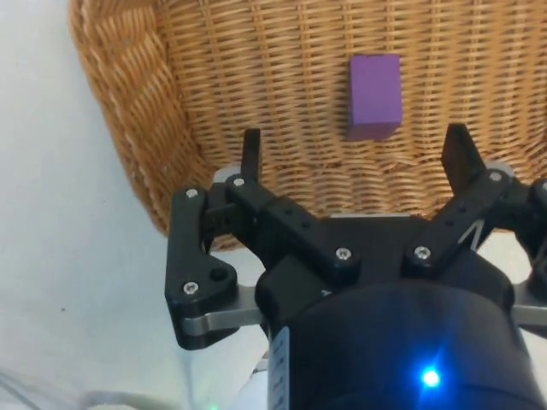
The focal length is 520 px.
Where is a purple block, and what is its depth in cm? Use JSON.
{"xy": [374, 74], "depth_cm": 32.1}
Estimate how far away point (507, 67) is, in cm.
32.9
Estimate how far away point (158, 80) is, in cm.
33.0
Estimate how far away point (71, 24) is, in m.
0.268
